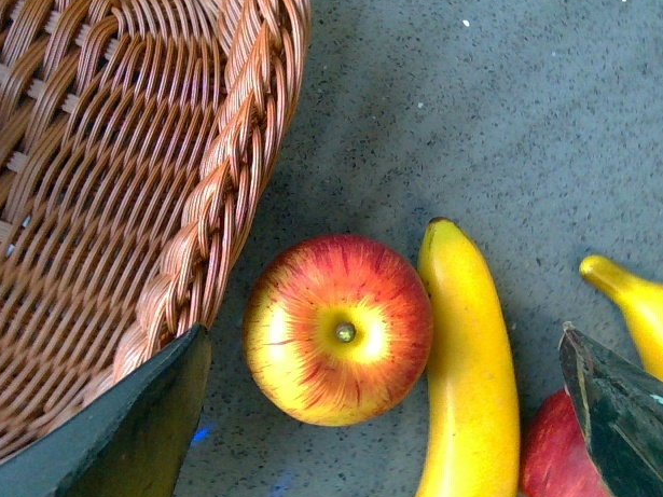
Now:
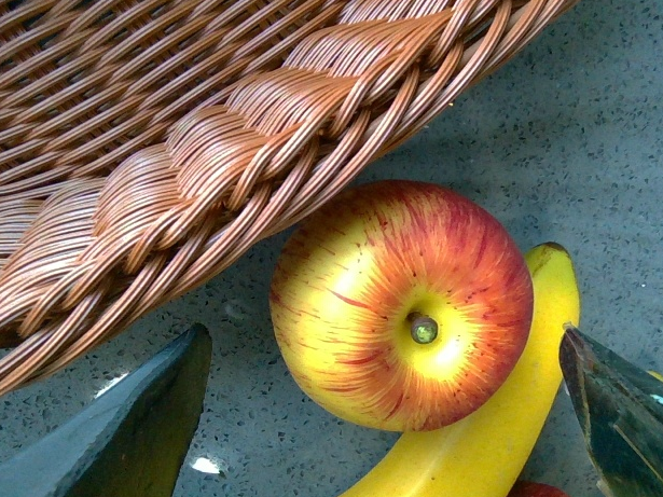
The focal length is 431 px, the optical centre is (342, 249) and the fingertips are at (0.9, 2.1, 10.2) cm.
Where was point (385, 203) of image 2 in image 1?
[273, 271]
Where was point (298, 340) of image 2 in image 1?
[270, 387]
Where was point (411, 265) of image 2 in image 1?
[305, 299]
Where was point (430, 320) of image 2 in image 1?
[345, 324]
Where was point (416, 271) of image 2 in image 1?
[311, 300]
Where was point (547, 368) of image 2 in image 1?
[477, 304]
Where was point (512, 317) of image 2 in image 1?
[395, 289]
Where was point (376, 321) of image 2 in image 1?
[304, 345]
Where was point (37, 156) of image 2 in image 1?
[64, 377]
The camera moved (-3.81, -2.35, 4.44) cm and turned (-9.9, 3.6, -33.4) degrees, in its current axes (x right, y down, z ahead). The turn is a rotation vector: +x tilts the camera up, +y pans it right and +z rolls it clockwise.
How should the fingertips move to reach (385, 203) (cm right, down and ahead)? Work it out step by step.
Match in image 1: (273, 271)
Lens distortion: small
With the camera's turn undone = (273, 271) rotated by (9.9, -3.6, 33.4) degrees = (266, 149)
Disparity in x = 266 - 385 = -119 px
Pixels from centre = 266 - 342 = -76 px
Depth = (focal length · move right - pixels from centre · move ahead) / disparity = (431 · (-3.81) - (-76) · 4.44) / (-119) = (-1642.11 - (-337.44)) / (-119) = -1304.67 / (-119) = 11.0 cm
Right of the camera = (x - centre x) · depth / focal length = (385 - 342) · 11.0 / 431 = 1.1 cm
Down from the camera = (y - centre y) · depth / focal length = (203 - 249) · 11.0 / 431 = -1.2 cm
From the fingertips = (right, down, depth) - fingertips = (1.1, -1.2, 11.0) - (0.9, 2.1, 10.2) = (0.2, -3.3, 0.8) cm
Is that point where the fingertips would close? no
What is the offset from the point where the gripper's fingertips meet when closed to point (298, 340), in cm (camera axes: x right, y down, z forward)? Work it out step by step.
Match in image 1: (270, 387)
Lens distortion: small
With the camera's turn undone = (270, 387) rotated by (9.9, -3.6, 33.4) degrees = (203, 246)
Disparity in x = 203 - 298 = -95 px
Pixels from centre = 203 - 342 = -139 px
Depth = (focal length · move right - pixels from centre · move ahead) / disparity = (431 · (-3.81) - (-139) · 4.44) / (-95) = (-1642.11 - (-617.16)) / (-95) = -1024.95 / (-95) = 10.8 cm
Right of the camera = (x - centre x) · depth / focal length = (298 - 342) · 10.8 / 431 = -1.1 cm
Down from the camera = (y - centre y) · depth / focal length = (340 - 249) · 10.8 / 431 = 2.3 cm
From the fingertips = (right, down, depth) - fingertips = (-1.1, 2.3, 10.8) - (0.9, 2.1, 10.2) = (-2.0, 0.2, 0.6) cm
Is that point where the fingertips would close? yes
